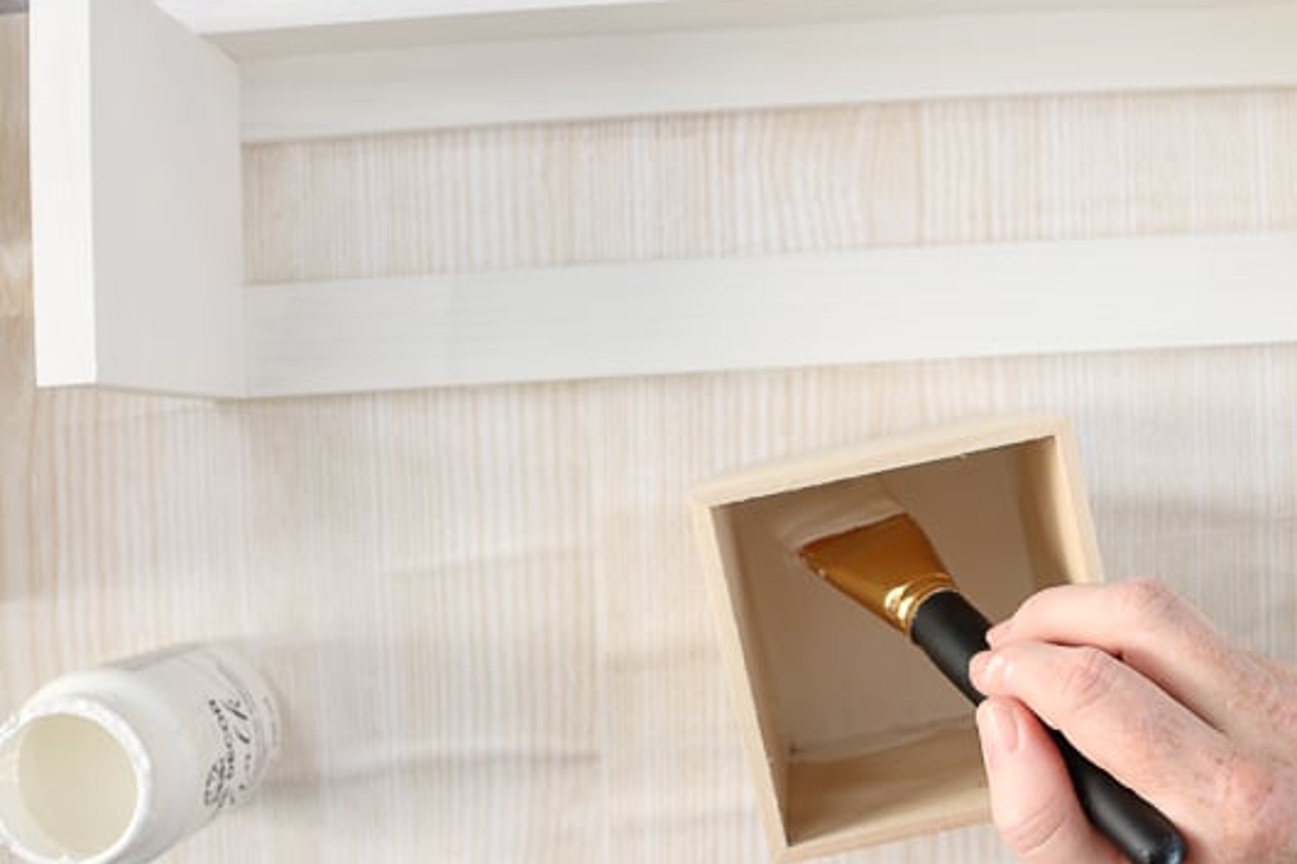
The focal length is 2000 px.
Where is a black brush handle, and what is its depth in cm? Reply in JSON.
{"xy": [1087, 777], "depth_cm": 50.3}
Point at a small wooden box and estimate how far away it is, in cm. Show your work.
Position in the image: (857, 666)
Edge pixels: (774, 857), (994, 422)
Size in the image = sqrt((994 - 774)^2 + (857 - 422)^2) = 487 px
Actual size: about 15.7 cm
Depth = focal length * actual size / size in the image = 2000 * 15.7 / 487 = 64.5 cm
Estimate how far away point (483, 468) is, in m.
0.666
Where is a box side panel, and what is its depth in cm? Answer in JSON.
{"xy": [162, 201], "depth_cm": 59.6}
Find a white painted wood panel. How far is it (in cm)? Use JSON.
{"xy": [852, 304], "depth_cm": 65.7}
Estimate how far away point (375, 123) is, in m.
0.657
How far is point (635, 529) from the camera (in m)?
0.668
